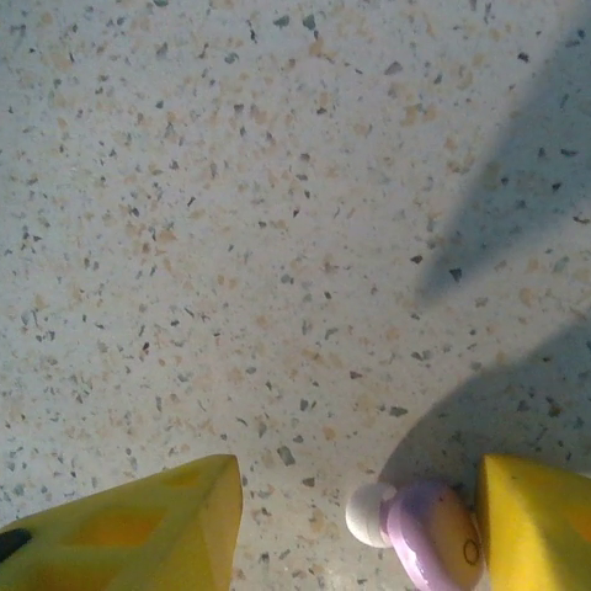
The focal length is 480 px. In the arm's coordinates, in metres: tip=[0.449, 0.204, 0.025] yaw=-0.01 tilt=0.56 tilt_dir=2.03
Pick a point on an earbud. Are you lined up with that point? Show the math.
Earbud: at (420, 520)
Where the gripper would land: (371, 463)
Gap right in the picture ≈ 0.012 m
Gap up in the picture ≈ -0.006 m
Picture right, in the arm's axes = (cos(yaw), sin(yaw)) = (cos(-0.01), sin(-0.01)) = (1.000, -0.010)
Picture up, in the arm's axes = (-sin(yaw), cos(yaw)) = (0.010, 1.000)
Move = gap right * picture right + gap up * picture up = 0.012 * (1.000, -0.010) + (-0.006) * (0.010, 1.000) = (0.012, -0.006) m
New position = tip + move = (0.449, 0.204) + (0.012, -0.006) = (0.461, 0.198) m
Length of the move = sqrt(0.012^2 + (-0.006)^2) = 0.013 m
Lined up (within 0.02 m)? 0.013 < 0.02, so yes
